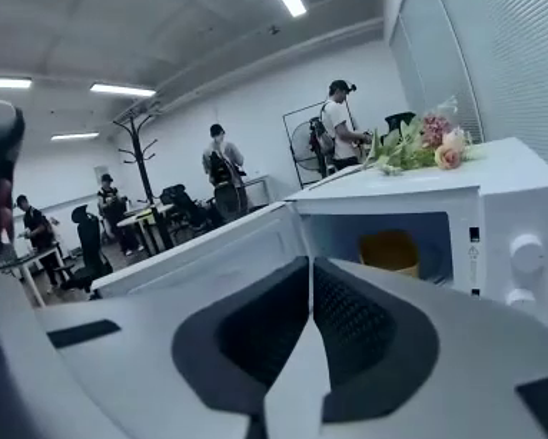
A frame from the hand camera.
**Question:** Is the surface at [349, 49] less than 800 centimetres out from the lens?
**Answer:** yes

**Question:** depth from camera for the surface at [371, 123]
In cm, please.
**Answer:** 355.2

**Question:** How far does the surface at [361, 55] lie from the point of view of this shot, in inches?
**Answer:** 120.1

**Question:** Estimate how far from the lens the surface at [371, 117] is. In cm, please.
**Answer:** 350.2

